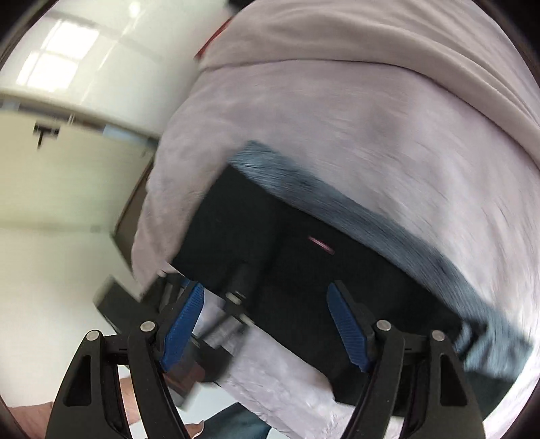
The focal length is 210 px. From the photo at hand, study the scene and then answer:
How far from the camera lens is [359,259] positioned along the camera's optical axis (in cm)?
21.6

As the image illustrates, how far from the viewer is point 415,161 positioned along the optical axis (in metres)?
0.184

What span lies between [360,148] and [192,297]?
23.1cm

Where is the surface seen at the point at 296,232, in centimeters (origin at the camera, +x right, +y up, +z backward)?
(3.6, -0.5, -24.4)

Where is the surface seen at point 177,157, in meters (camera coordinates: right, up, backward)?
(-0.167, 0.133, -0.349)

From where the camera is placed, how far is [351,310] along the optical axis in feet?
0.278

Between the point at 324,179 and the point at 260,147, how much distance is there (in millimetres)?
99

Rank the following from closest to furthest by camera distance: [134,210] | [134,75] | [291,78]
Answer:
1. [291,78]
2. [134,75]
3. [134,210]

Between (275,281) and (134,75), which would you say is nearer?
(275,281)

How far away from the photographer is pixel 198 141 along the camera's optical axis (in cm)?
32.7

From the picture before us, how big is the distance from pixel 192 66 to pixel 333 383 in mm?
1243

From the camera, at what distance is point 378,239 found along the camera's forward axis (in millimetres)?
208

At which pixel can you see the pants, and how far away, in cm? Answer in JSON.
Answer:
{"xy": [303, 270], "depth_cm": 23.2}

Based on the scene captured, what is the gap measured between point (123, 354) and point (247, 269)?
0.183 metres

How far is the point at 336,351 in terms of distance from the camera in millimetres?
192

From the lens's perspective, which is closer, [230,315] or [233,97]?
[230,315]

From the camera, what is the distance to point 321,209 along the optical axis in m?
0.236

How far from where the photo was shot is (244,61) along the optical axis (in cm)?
28.2
